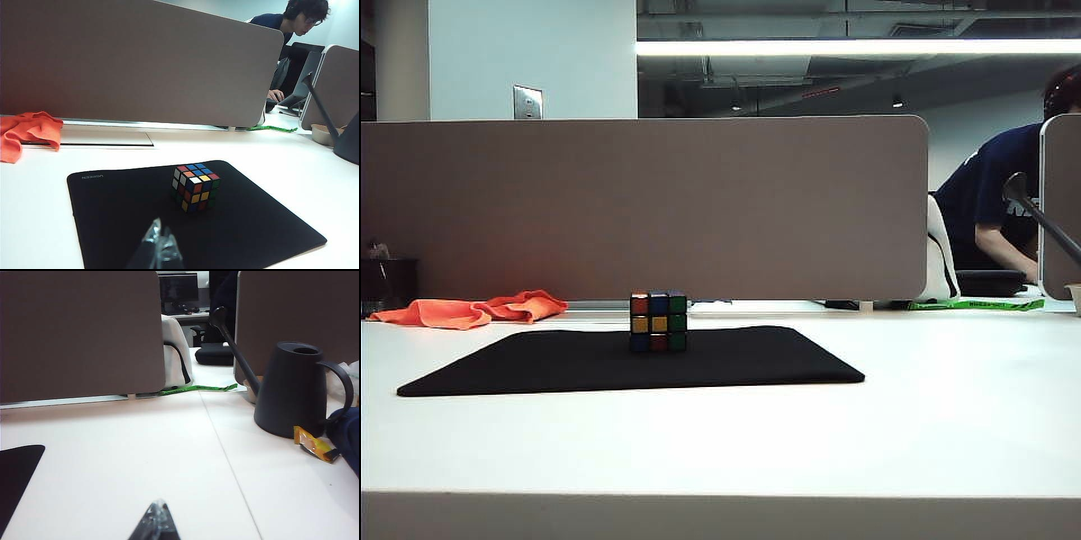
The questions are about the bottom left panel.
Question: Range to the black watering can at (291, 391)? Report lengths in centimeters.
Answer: About 48.6 centimeters from the camera.

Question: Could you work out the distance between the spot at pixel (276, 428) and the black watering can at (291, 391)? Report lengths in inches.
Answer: The distance is about 3.2 inches.

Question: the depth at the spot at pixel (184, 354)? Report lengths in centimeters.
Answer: It's 78.0 centimeters away.

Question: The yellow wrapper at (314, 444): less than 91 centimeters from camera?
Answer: Yes

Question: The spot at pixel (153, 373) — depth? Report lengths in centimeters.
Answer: I'd say 70.9 centimeters.

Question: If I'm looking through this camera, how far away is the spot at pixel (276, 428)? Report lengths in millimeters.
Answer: Roughly 519 millimeters.

